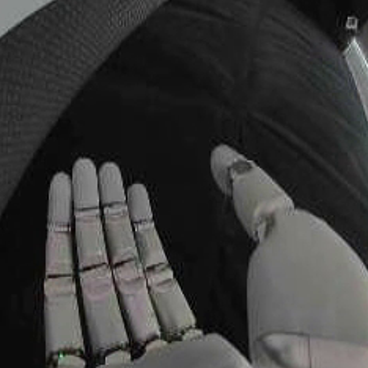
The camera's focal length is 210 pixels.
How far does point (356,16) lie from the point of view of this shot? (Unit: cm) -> 182.5 centimeters
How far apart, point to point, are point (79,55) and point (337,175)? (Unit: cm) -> 121.9 centimeters
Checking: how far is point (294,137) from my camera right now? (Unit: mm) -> 942 millimeters
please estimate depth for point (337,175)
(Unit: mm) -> 972 millimeters
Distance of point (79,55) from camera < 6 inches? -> No
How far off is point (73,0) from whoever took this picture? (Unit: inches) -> 7.7 inches
